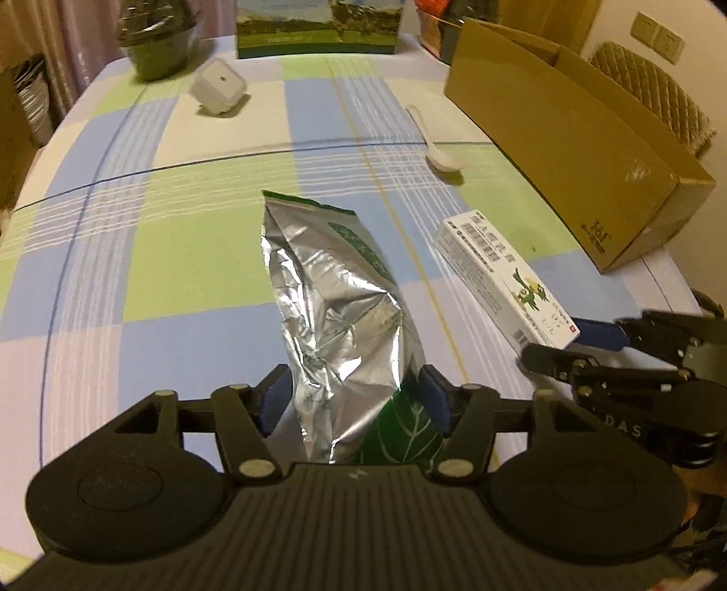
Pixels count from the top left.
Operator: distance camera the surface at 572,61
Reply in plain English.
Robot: The range from the camera to the surface at 572,61 is 14.5 inches.
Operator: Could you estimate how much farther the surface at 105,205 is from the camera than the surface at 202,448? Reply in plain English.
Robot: Relative to the camera, the surface at 105,205 is deeper than the surface at 202,448 by 3.5 inches.
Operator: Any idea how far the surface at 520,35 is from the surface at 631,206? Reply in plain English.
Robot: From the surface at 520,35 to the surface at 631,206 it is 12.7 inches.
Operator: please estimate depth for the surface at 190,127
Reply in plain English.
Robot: The estimated depth of the surface at 190,127 from the camera is 12.5 inches.
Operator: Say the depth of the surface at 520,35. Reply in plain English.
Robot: In this image, the depth of the surface at 520,35 is roughly 13.6 inches.
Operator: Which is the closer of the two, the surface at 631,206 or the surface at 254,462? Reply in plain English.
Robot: From the camera's viewpoint, the closer of the surface at 631,206 and the surface at 254,462 is the surface at 254,462.
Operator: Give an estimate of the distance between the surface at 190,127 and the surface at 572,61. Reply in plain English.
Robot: The direct distance between the surface at 190,127 and the surface at 572,61 works out to 22.2 inches.
